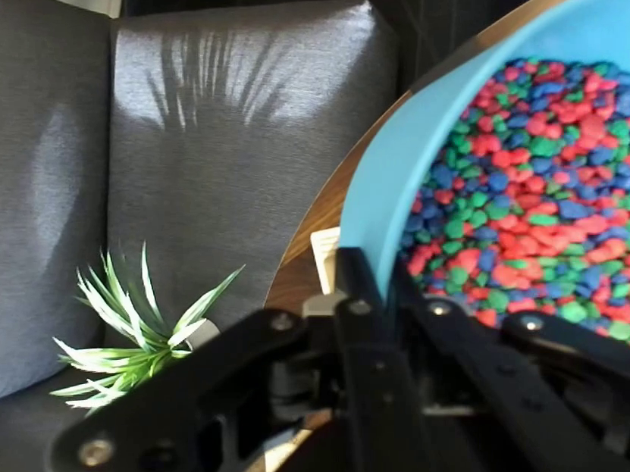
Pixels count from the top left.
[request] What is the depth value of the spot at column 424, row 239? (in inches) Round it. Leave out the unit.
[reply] 8
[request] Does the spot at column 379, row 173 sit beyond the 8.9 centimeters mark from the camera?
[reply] yes
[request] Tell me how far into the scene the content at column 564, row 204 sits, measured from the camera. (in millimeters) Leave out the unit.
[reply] 221
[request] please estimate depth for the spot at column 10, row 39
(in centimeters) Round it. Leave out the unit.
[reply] 106
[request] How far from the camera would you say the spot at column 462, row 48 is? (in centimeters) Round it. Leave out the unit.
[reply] 37
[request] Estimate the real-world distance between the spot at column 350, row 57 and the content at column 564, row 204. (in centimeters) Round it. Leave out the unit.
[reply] 90
